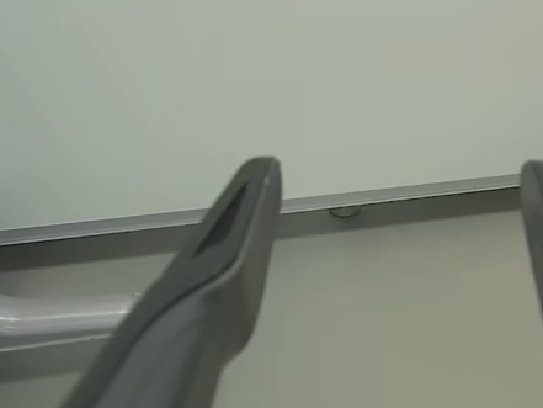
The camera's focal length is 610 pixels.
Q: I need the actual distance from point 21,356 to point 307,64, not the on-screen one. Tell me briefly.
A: Best guess: 40 cm.
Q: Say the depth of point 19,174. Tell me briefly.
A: 61 cm or so.
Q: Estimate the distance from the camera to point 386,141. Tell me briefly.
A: Roughly 61 cm from the viewpoint.
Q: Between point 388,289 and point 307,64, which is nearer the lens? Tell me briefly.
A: Point 307,64, by the look of it.
